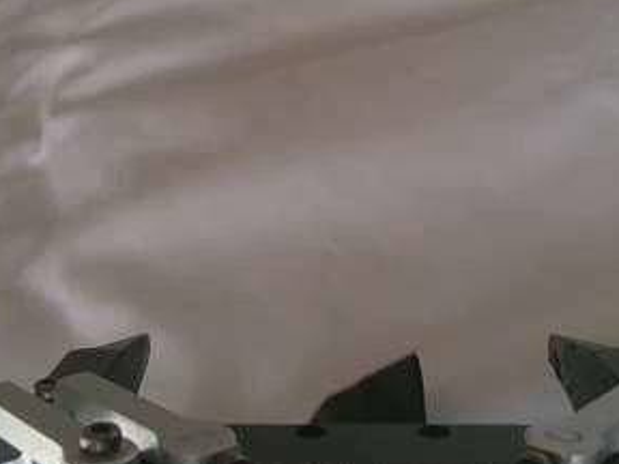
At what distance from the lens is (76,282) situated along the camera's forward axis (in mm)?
434

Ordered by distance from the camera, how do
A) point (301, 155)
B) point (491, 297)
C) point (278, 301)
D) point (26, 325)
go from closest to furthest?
point (491, 297) < point (278, 301) < point (301, 155) < point (26, 325)

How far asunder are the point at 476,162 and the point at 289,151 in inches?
3.92

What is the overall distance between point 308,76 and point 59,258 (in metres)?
0.173

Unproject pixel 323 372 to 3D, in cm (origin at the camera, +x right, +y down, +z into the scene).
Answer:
(0.5, 4.8, 29.3)

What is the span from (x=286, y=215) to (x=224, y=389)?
0.244 ft

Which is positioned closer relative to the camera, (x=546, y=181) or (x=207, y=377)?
(x=546, y=181)

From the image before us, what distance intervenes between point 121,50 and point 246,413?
34.1cm

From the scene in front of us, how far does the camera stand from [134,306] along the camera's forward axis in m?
0.387

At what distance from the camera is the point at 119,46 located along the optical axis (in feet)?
1.893

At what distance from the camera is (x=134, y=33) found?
57.2 cm

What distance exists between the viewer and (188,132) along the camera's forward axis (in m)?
0.439

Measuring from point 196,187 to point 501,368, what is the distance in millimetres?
196

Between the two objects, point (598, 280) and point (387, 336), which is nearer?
point (598, 280)

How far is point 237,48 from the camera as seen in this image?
471 millimetres

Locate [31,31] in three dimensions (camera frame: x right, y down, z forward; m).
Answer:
(-0.274, -0.198, 0.815)

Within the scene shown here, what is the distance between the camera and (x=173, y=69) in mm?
506

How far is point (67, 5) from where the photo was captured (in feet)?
2.467

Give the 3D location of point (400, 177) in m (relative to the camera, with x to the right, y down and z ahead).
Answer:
(0.034, -0.021, 0.315)

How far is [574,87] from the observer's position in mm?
279

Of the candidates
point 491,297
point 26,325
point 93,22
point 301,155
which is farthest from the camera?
point 93,22

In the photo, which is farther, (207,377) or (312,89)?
(312,89)

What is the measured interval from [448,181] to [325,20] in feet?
0.541
